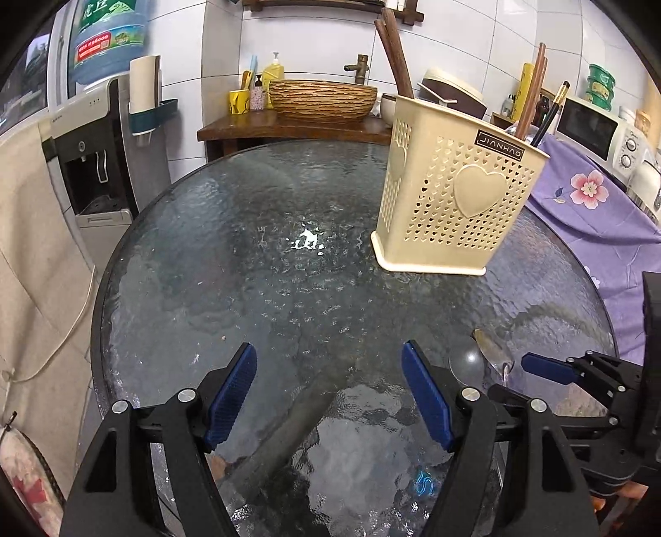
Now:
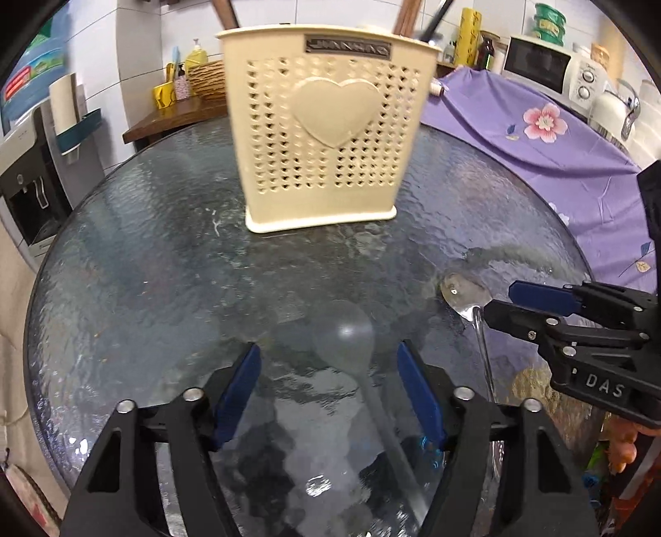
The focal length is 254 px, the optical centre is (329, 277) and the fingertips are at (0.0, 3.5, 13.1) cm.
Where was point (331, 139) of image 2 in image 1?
[468, 211]
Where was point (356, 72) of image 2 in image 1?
[498, 167]
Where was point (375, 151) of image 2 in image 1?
[489, 225]
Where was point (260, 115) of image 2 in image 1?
[431, 181]
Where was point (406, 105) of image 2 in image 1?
[519, 195]
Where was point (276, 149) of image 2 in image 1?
[430, 210]
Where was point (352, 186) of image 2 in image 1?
[466, 247]
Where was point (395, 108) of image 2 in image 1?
[512, 197]
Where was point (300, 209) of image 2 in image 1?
[426, 258]
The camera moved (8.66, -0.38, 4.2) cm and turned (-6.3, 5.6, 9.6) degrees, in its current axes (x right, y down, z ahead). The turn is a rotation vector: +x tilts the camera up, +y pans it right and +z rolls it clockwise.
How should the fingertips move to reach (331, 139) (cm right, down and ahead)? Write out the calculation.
Same point in image 1: (468, 211)
Lens distortion: too large to triangulate
Estimated depth ≈ 15.1 cm
Right of the camera ≈ 0.1 cm
Down from the camera ≈ -9.2 cm
Offset = (right, down, depth) − fingertips = (0.1, -9.2, 15.1) − (0.0, 3.5, 13.1) = (0.1, -12.7, 2.0) cm
Is that point where the fingertips would close? no
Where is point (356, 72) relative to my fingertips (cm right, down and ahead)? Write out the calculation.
Same point in image 1: (498, 167)
Lens distortion: too large to triangulate
Estimated depth ≈ 11.4 cm
Right of the camera ≈ 1.6 cm
Down from the camera ≈ -12.2 cm
Offset = (right, down, depth) − fingertips = (1.6, -12.2, 11.4) − (0.0, 3.5, 13.1) = (1.6, -15.7, -1.7) cm
Is that point where the fingertips would close? no
